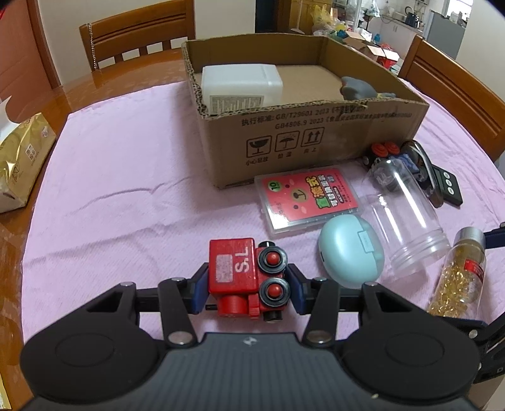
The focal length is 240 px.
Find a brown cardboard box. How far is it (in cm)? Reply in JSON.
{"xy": [314, 129], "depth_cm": 17.8}
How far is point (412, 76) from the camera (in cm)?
46.5
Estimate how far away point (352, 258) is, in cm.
15.1
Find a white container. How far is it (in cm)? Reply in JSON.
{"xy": [230, 87], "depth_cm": 20.7}
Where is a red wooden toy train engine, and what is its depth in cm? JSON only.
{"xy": [248, 283], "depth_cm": 12.9}
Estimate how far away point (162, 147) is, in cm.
23.7
